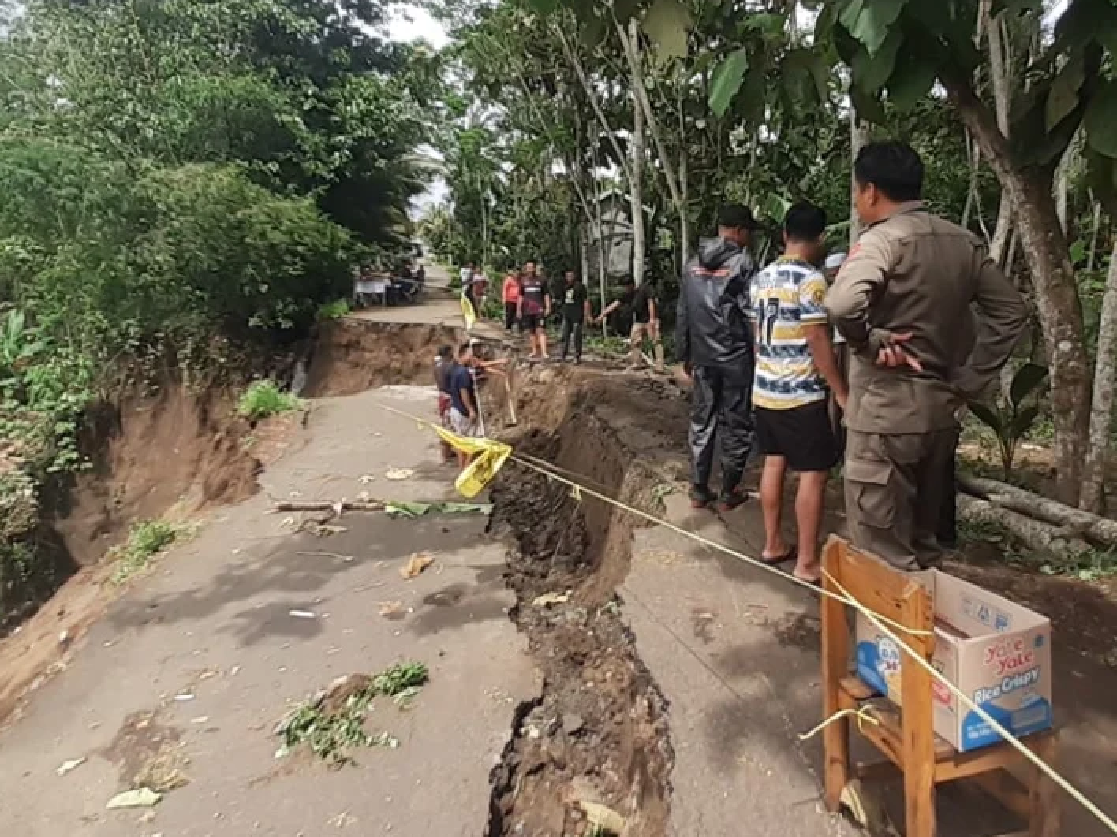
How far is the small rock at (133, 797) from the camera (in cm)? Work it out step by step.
Opposite edges: (106, 802), (162, 797)
True size ≈ 24.1 cm
Apparent size = sqrt((162 - 106)^2 + (802 - 797)^2) = 56 px
Focal length ≈ 850 px
Distance from the camera = focal length * true size / apparent size = 850 * 24.1 / 56 = 365.8 cm
